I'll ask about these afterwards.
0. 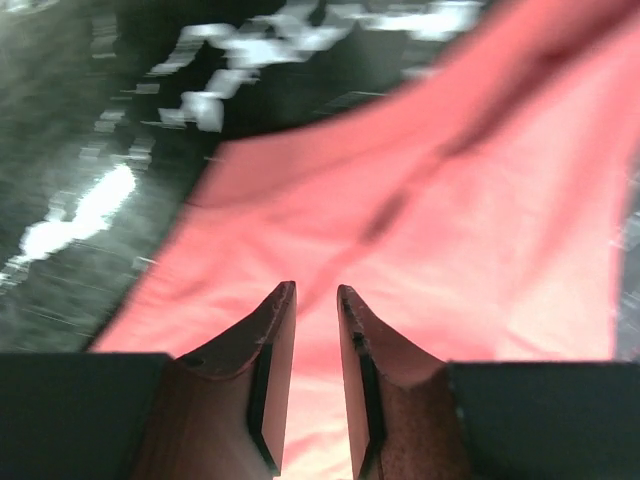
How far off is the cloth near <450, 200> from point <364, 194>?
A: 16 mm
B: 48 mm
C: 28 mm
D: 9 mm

B: 48 mm

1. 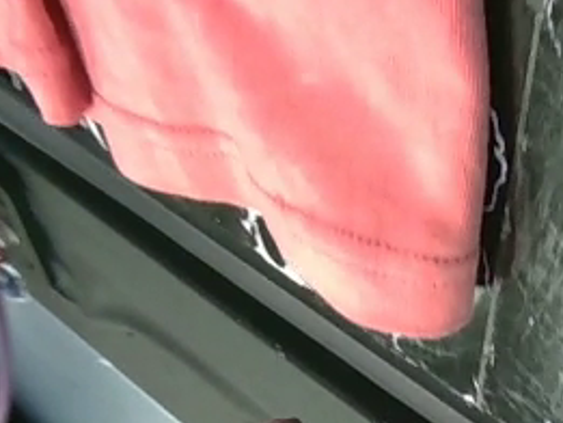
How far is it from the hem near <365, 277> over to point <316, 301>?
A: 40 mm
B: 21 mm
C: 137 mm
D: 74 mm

D: 74 mm

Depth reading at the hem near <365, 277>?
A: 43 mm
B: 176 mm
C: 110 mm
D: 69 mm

B: 176 mm

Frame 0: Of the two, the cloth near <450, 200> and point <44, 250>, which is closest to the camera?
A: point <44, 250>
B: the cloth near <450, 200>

A: point <44, 250>

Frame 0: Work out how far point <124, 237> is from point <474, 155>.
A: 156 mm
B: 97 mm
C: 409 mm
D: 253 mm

A: 156 mm

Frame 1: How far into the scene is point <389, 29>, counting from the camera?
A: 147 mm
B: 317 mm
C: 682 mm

A: 147 mm

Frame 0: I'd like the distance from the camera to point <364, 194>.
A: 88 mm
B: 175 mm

B: 175 mm

